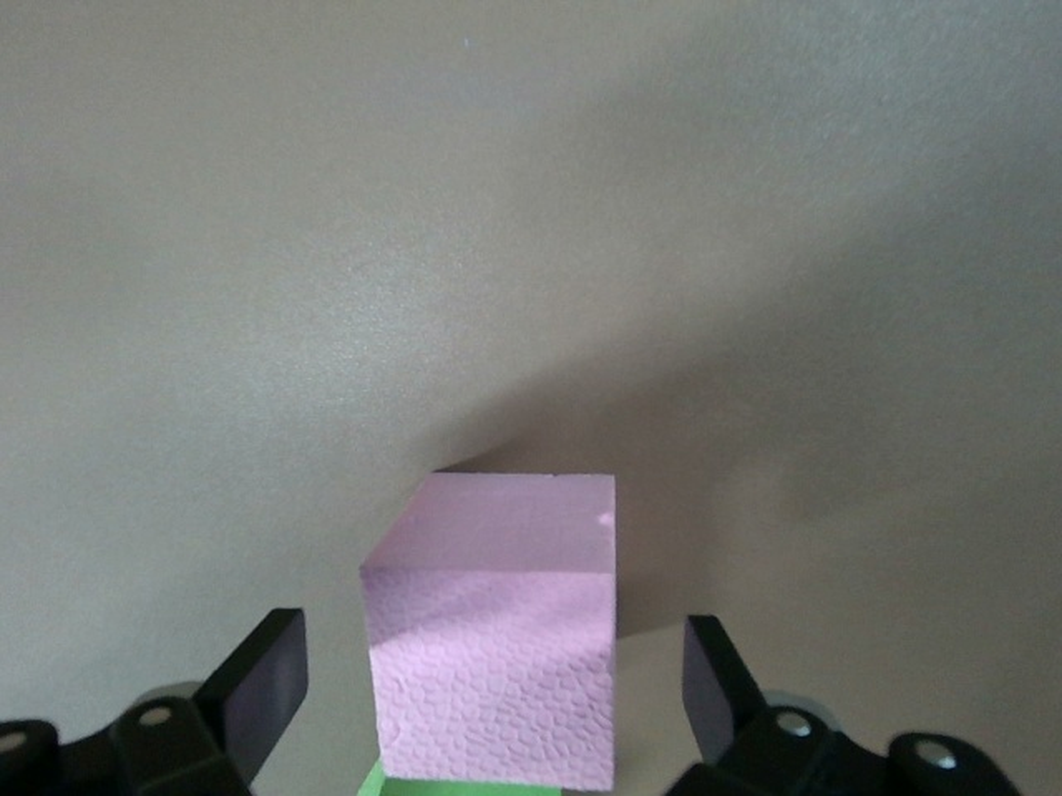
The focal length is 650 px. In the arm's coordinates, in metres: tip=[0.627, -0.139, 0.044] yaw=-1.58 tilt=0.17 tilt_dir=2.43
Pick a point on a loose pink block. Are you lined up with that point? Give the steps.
Loose pink block: at (492, 645)
Where the gripper would land: (495, 647)
Offset right in the picture ≈ 0.002 m
Offset up in the picture ≈ 0.009 m
Picture right, in the arm's axes = (cos(yaw), sin(yaw)) = (cos(-1.58), sin(-1.58)) = (-0.009, -1.000)
Picture up, in the arm's axes = (-sin(yaw), cos(yaw)) = (1.000, -0.009)
Move = offset right * picture right + offset up * picture up = 0.002 * (-0.009, -1.000) + 0.009 * (1.000, -0.009) = (0.009, -0.002) m
Goal = tip + move = (0.627, -0.139) + (0.009, -0.002) = (0.636, -0.141) m
Distance to move = sqrt(0.009^2 + (-0.002)^2) = 0.009 m
Lined up (within 0.02 m)? 0.009 < 0.02, so yes
